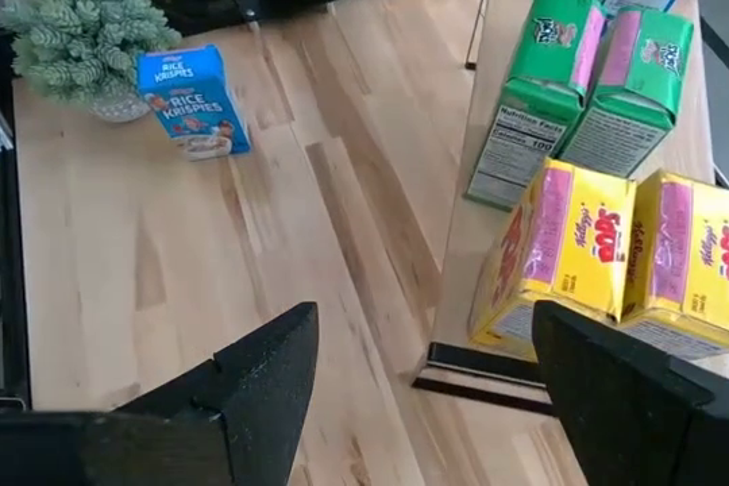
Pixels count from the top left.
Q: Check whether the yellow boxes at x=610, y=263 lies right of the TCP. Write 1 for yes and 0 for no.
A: 1
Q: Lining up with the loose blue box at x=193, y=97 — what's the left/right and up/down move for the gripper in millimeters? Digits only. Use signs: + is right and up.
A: [-202, +40]
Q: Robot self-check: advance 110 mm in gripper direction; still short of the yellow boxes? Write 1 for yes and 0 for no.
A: 0
